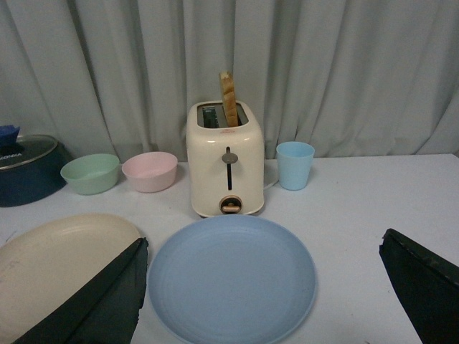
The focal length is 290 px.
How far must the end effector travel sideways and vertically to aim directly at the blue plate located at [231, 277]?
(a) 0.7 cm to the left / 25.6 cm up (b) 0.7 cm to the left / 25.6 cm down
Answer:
(b) 0.7 cm to the left / 25.6 cm down
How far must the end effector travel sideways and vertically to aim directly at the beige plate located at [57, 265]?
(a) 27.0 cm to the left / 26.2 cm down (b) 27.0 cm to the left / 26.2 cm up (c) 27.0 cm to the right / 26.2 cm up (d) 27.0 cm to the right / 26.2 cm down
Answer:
(a) 27.0 cm to the left / 26.2 cm down
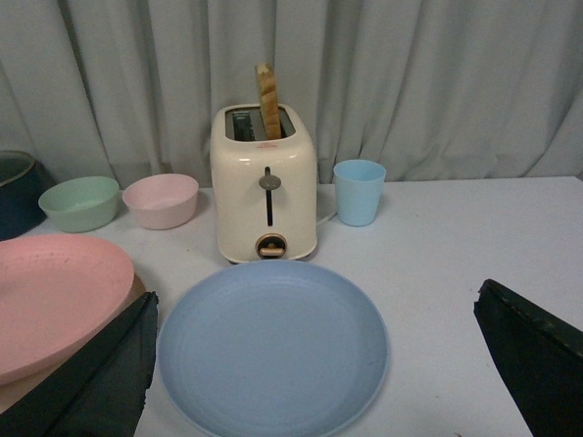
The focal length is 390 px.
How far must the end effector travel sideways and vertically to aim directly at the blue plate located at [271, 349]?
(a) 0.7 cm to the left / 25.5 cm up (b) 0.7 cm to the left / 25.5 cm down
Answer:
(b) 0.7 cm to the left / 25.5 cm down
